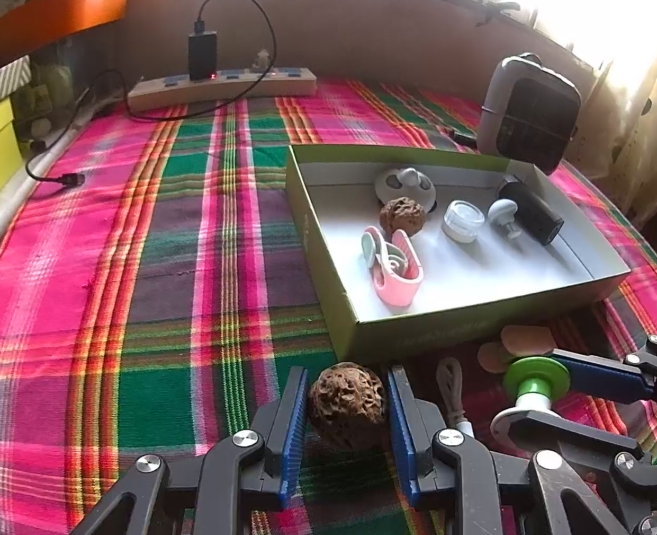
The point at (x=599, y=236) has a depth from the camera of 20.4 cm.
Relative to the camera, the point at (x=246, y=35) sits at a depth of 43.6 cm.
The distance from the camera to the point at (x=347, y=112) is 36.5 cm.
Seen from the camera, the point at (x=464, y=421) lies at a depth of 11.6 cm.
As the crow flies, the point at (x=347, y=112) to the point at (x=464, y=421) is 35.6 cm.
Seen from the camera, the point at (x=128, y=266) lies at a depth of 16.6 cm.
